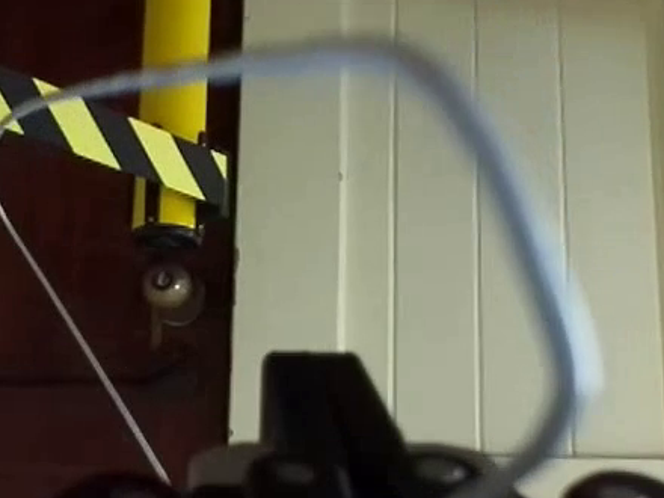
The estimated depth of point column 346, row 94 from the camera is 127 cm.
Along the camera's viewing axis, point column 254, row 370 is 118 cm out.
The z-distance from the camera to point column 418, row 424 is 114 cm.
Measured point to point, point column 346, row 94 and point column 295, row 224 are 16 cm apart.
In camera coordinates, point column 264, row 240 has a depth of 123 cm.
